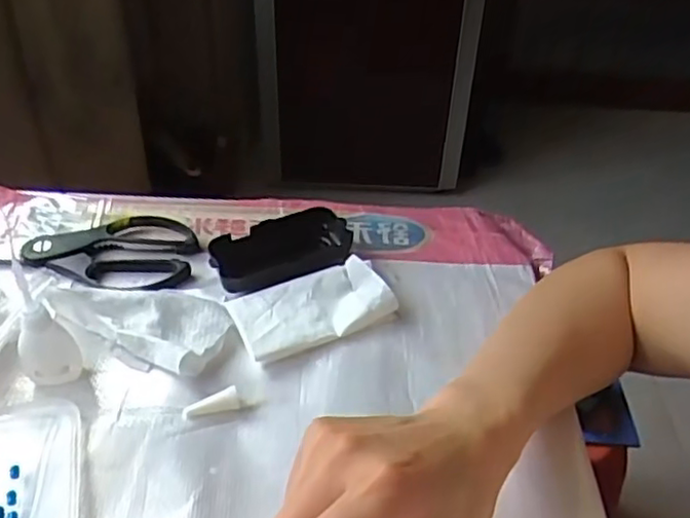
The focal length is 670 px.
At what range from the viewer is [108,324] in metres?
0.47

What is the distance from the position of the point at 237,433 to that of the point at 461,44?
6.104 feet

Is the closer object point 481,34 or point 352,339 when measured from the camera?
point 352,339

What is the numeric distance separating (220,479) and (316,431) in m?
0.12

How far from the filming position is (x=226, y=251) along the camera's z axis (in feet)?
1.71

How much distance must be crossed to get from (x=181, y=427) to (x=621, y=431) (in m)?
0.56

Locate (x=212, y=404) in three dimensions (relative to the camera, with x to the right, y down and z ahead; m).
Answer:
(-0.085, 0.092, 0.427)

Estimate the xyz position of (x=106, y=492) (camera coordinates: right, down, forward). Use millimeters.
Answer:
(-137, 134, 384)

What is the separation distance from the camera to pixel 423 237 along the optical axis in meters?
0.59

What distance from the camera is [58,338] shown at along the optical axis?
42.8cm

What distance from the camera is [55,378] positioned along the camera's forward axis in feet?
1.45

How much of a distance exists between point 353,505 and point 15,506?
22.7cm

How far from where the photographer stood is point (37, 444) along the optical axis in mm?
404

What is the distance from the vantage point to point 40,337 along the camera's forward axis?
0.41 meters

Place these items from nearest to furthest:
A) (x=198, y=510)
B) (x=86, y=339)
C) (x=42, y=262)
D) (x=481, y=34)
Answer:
(x=198, y=510), (x=86, y=339), (x=42, y=262), (x=481, y=34)

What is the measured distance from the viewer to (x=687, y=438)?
156.6 cm

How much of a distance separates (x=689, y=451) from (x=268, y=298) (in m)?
1.43

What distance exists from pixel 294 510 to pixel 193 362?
0.662 feet

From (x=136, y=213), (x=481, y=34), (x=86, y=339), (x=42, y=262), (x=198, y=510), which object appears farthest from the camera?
(x=481, y=34)

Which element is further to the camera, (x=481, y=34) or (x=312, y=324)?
(x=481, y=34)

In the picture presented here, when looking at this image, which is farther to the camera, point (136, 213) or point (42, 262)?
point (136, 213)

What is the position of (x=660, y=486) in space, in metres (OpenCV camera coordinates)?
(0.728, 0.524, 1.549)

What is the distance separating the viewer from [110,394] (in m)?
0.44
